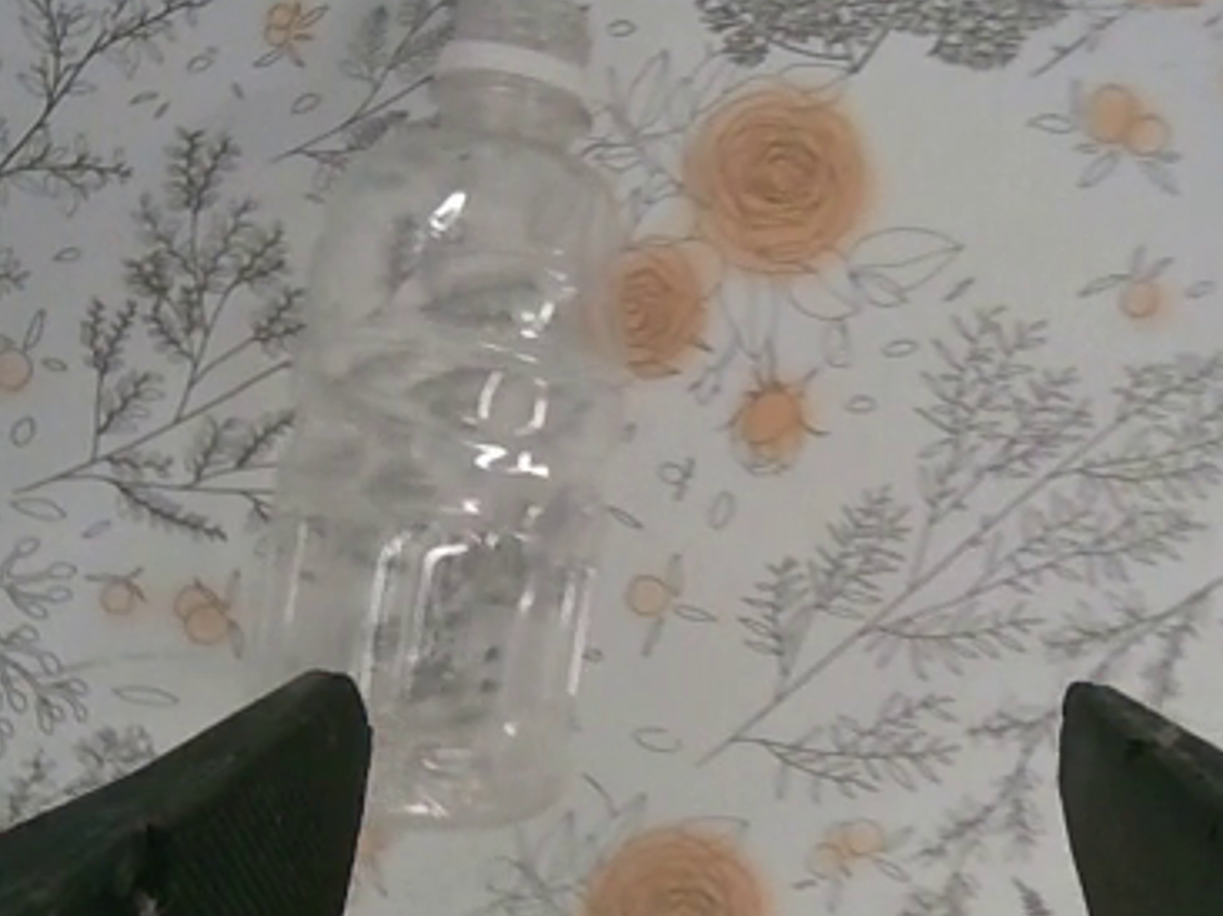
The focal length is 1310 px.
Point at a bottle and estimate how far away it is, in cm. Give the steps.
Location: (429, 553)
Edges: (296, 379), (620, 426)
Apparent span = sqrt((620 - 296)**2 + (426 - 379)**2) = 327 px
Real span ~ 7.3 cm
Distance = focal length * real span / apparent span = 1310 * 7.3 / 327 = 29.2 cm
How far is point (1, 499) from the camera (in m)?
0.29
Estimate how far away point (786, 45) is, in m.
0.29
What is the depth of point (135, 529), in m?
0.29
